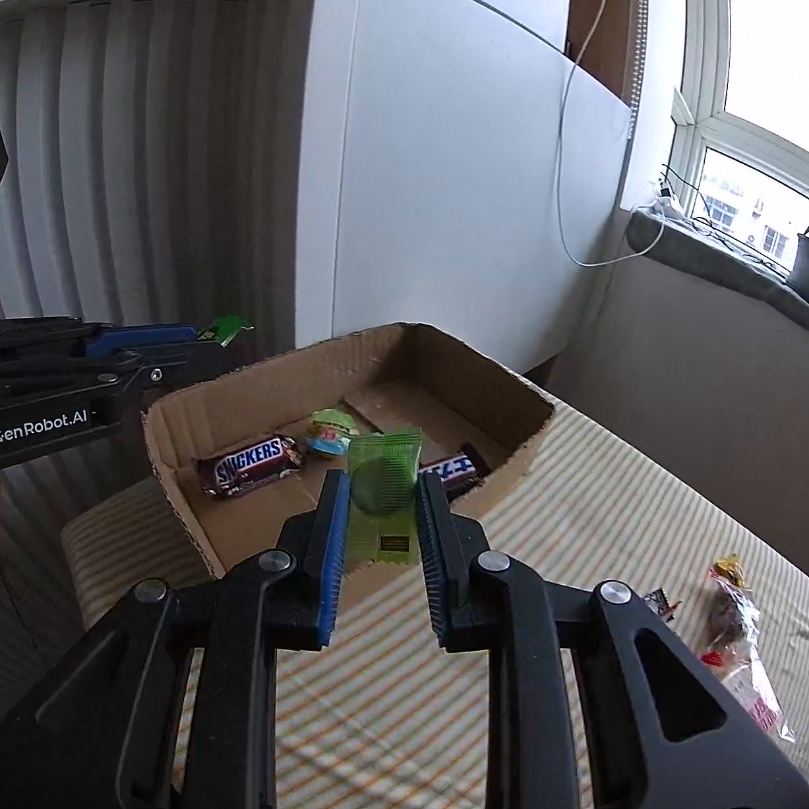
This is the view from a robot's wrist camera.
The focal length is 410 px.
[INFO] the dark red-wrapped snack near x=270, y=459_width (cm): 2.9
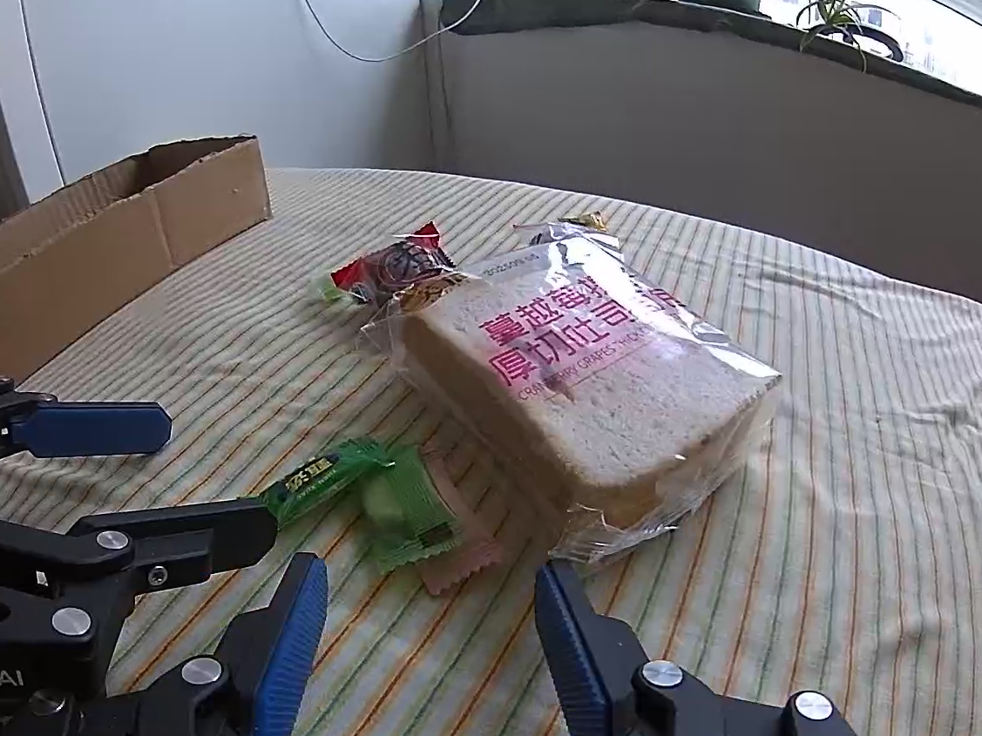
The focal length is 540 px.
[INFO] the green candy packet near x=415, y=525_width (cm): 2.0
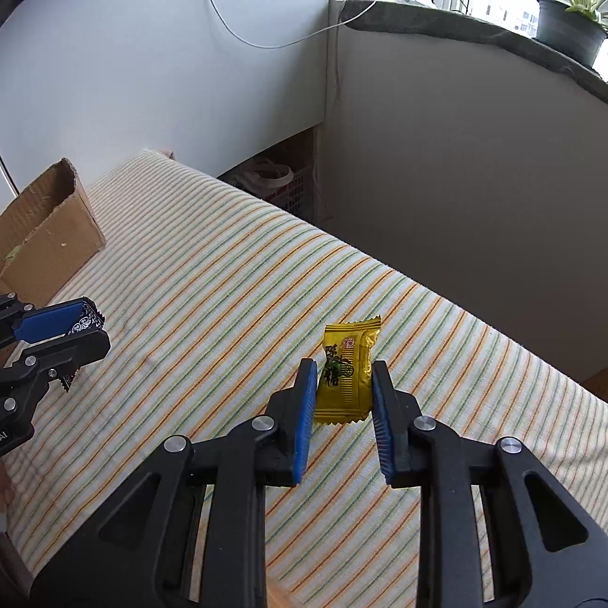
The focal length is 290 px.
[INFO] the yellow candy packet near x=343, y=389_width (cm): 1.8
